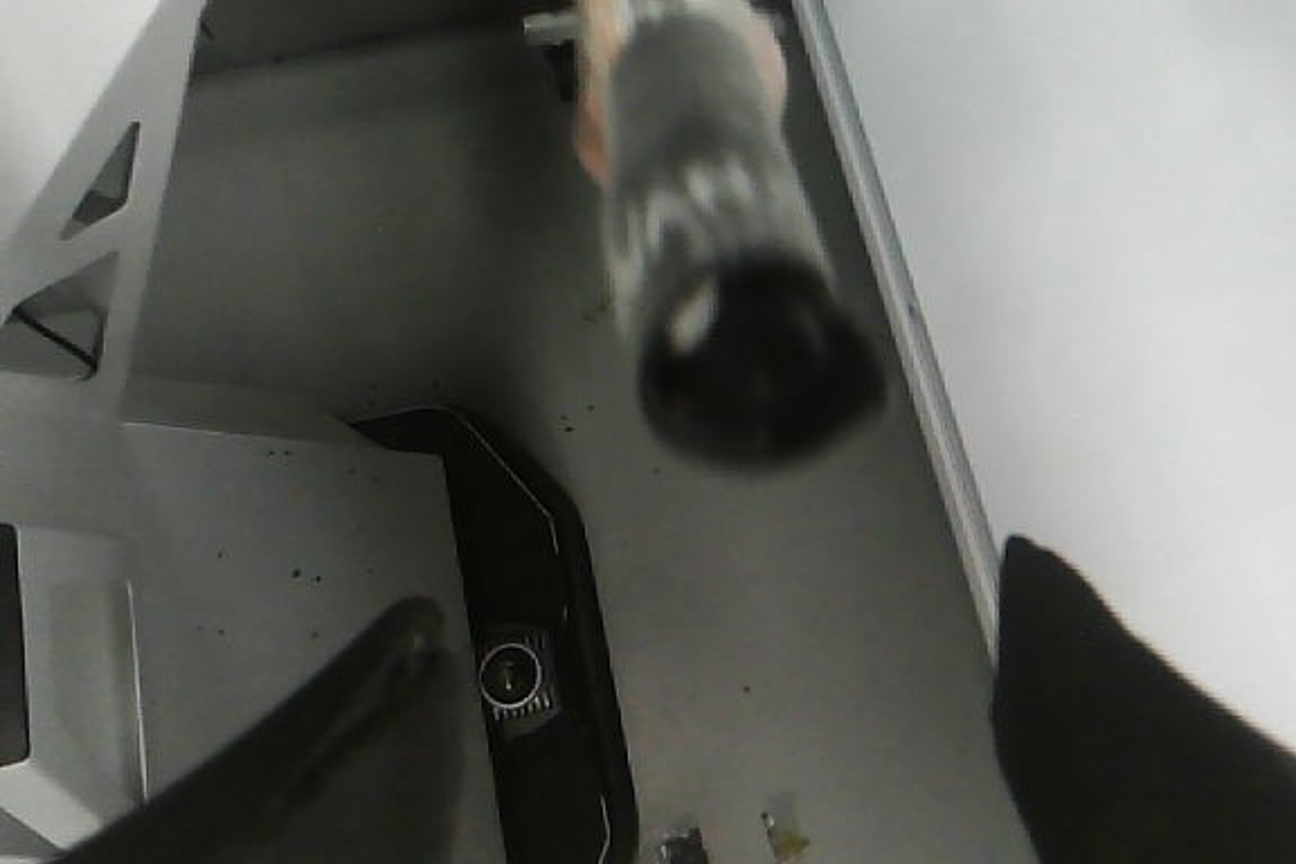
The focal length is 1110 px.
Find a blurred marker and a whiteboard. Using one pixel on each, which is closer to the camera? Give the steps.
Blurred marker: at (709, 239), depth: about 10.1 cm
Whiteboard: at (1171, 194), depth: about 36.1 cm
Depths: 10.1 < 36.1
Answer: blurred marker
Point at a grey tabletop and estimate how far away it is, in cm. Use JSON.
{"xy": [743, 624], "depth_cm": 108.5}
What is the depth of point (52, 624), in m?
0.383
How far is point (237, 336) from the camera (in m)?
1.170
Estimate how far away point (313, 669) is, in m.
0.668
